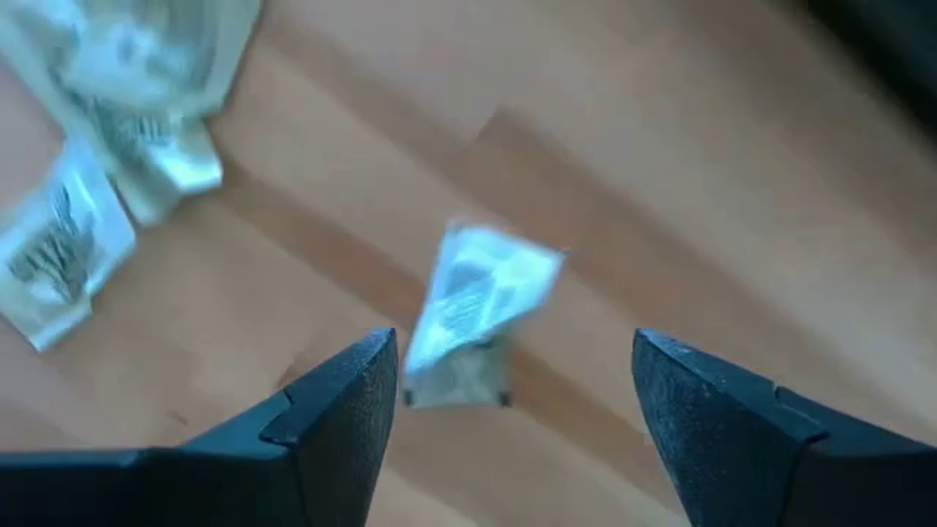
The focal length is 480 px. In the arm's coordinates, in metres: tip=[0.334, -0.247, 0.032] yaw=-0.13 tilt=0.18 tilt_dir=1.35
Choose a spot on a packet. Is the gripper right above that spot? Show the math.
Packet: at (495, 271)
Going straight down, the gripper lands at: (512, 315)
Offset right in the picture: about -0.006 m
Offset up in the picture: about 0.011 m
Picture right, in the arm's axes = (cos(yaw), sin(yaw)) = (cos(-0.13), sin(-0.13)) = (0.992, -0.130)
Picture up, in the arm's axes = (-sin(yaw), cos(yaw)) = (0.130, 0.992)
Move = offset right * picture right + offset up * picture up = -0.006 * (0.992, -0.130) + 0.011 * (0.130, 0.992) = (-0.005, 0.012) m
Goal = tip + move = (0.334, -0.247) + (-0.005, 0.012) = (0.329, -0.235) m
Distance to move = sqrt((-0.005)^2 + 0.012^2) = 0.013 m
Lined up (within 0.02 m)? 0.013 < 0.02, so yes
